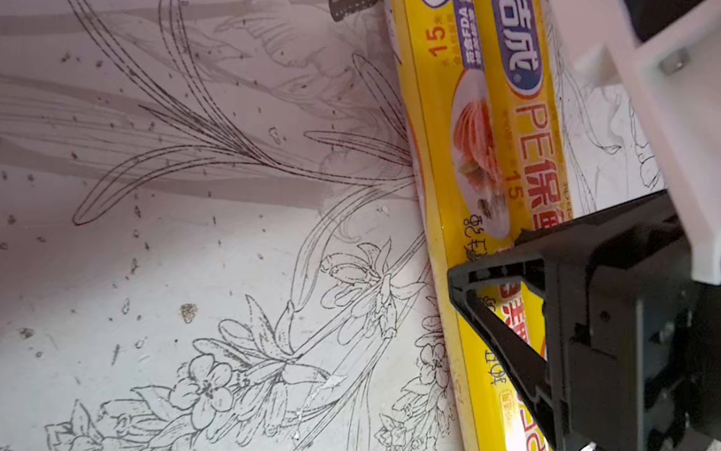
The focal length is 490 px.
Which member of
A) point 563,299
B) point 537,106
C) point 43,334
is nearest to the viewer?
point 563,299

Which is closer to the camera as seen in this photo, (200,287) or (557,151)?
(200,287)

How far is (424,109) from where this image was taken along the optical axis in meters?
0.20

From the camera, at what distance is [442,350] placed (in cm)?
22.6

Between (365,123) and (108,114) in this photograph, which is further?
(365,123)

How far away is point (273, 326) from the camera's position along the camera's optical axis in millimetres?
192

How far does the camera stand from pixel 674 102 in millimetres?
102

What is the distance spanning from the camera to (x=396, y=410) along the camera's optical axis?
0.698 ft

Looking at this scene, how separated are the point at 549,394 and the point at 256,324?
107mm

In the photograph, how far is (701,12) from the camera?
0.09 meters

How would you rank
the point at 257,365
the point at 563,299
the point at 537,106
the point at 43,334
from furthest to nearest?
the point at 537,106 > the point at 257,365 > the point at 43,334 > the point at 563,299

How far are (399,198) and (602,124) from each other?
0.525ft

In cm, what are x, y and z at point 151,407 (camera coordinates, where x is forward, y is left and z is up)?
(17.4, 6.5, -5.6)

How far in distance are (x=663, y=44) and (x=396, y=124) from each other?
5.23 inches

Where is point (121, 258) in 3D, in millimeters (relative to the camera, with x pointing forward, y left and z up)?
(173, 73, -10)

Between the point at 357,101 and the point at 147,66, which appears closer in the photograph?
the point at 147,66

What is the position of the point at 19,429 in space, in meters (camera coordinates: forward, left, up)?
(0.160, 0.094, -0.055)

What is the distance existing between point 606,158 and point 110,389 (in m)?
0.28

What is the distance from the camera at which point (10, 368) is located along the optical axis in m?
0.16

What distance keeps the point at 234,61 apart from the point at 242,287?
0.08m

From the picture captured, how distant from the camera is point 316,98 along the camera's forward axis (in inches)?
8.04

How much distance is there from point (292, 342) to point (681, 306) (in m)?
0.14

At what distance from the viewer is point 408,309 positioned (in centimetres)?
21.9
